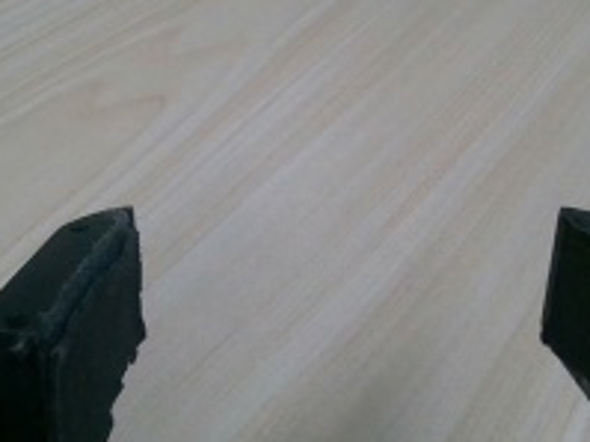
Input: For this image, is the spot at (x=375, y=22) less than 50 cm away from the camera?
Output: Yes.
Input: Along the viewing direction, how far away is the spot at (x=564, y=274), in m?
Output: Roughly 0.098 m.
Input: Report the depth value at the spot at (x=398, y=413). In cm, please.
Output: Roughly 15.7 cm.
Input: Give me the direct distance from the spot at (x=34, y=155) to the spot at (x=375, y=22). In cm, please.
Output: Roughly 13.6 cm.
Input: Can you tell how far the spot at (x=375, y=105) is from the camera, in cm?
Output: Roughly 22.2 cm.
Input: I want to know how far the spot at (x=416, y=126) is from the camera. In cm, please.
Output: Roughly 21.7 cm.
